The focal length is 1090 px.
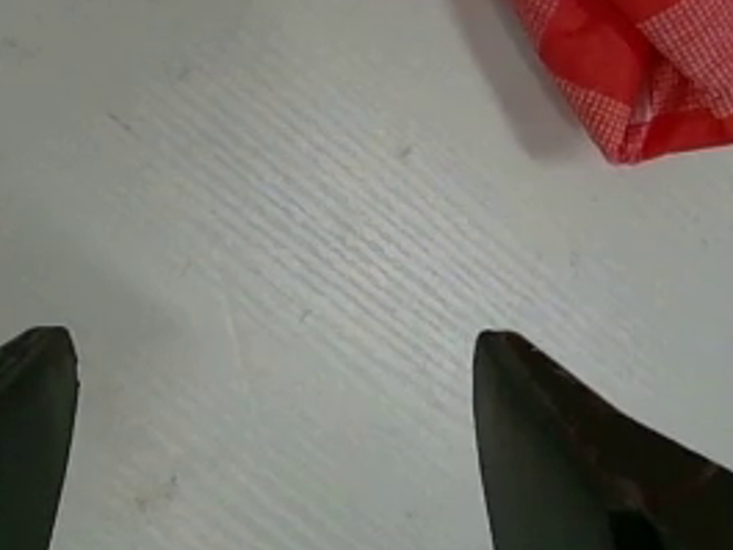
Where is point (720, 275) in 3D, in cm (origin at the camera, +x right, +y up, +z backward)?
(8.4, 0.0, -25.8)

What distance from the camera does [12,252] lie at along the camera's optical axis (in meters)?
0.20

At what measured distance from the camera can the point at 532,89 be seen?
23.7 centimetres

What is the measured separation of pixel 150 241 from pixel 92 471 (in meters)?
0.04

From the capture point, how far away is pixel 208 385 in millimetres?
215

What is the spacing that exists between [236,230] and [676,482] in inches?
5.38

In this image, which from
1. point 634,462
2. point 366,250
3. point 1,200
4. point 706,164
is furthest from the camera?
point 706,164

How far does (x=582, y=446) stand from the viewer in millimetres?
100

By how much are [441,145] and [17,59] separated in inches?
3.46

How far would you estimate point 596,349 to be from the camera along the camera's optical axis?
248 mm

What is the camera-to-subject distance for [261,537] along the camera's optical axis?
222 millimetres

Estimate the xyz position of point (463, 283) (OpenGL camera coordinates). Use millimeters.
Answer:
(21, -2, -235)

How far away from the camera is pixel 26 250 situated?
0.658ft

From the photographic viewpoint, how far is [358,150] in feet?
0.73

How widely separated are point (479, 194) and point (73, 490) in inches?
4.07

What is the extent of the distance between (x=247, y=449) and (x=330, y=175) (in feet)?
0.19

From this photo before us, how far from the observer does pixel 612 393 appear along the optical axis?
0.821 ft

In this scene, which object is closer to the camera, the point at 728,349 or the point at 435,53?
the point at 435,53

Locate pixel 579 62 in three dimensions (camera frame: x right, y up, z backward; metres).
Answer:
(0.044, 0.044, -0.223)

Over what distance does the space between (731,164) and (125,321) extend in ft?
0.48

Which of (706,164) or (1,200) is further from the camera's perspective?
(706,164)

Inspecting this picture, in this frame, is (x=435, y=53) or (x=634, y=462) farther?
(x=435, y=53)

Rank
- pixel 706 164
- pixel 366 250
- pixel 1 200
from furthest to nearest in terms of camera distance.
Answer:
1. pixel 706 164
2. pixel 366 250
3. pixel 1 200
